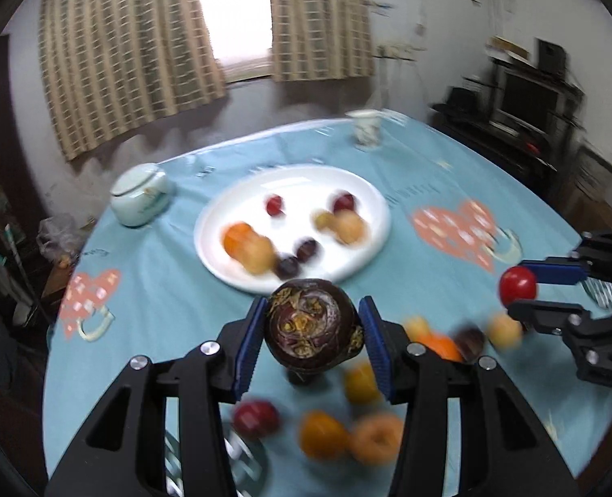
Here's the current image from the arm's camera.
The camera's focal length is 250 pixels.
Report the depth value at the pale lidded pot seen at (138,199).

14.3 inches

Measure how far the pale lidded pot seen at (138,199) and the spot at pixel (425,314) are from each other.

18.4 inches

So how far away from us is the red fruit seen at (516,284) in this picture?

4.6 inches

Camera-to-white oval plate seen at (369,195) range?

13.3 inches

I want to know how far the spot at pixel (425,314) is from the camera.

9.1 inches

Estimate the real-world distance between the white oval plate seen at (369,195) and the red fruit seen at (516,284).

9.7 inches

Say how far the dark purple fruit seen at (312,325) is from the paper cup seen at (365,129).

19.0 inches

